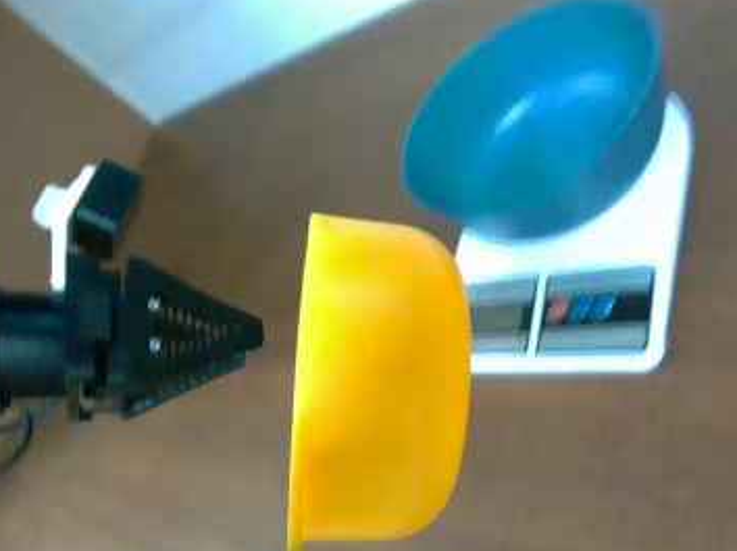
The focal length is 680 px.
Suppose the arm on whichever side of the frame is closer handles the scale at (569, 290). Is that the right-side arm? yes
Would shoving the scale at (569, 290) rightward bring it closer to the middle of the picture? no
